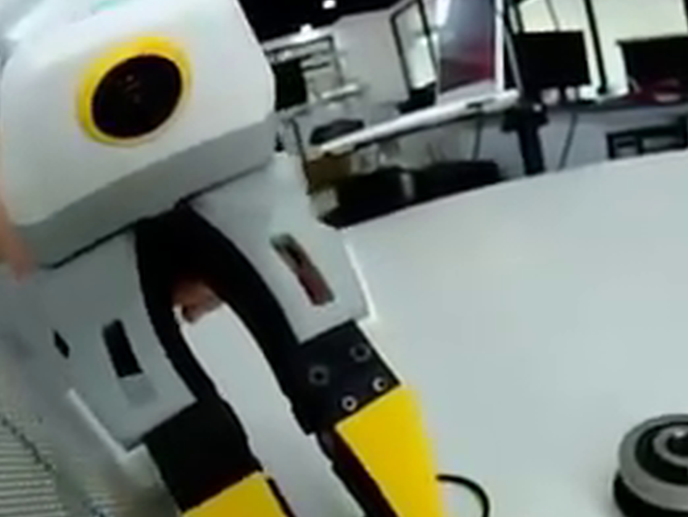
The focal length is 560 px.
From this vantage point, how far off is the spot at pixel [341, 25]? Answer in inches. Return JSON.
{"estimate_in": 192.5}
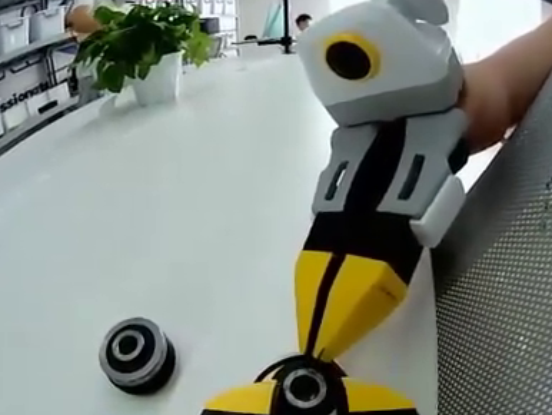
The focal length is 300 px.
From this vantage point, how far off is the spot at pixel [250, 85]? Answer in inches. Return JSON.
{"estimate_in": 30.8}
